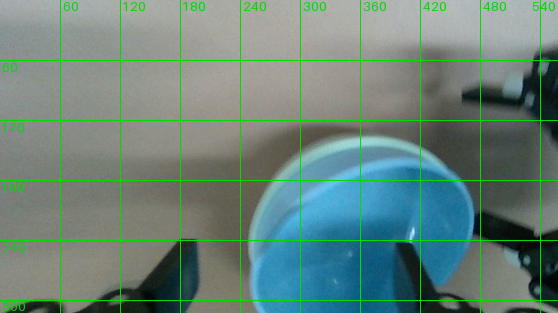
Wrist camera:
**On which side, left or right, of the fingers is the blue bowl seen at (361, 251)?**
Right, that's it.

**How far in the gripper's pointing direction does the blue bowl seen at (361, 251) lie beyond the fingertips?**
86 mm.

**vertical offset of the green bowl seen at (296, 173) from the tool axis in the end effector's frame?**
I'd say 33 mm up.

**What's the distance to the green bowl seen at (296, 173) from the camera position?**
Looks like 199 mm.

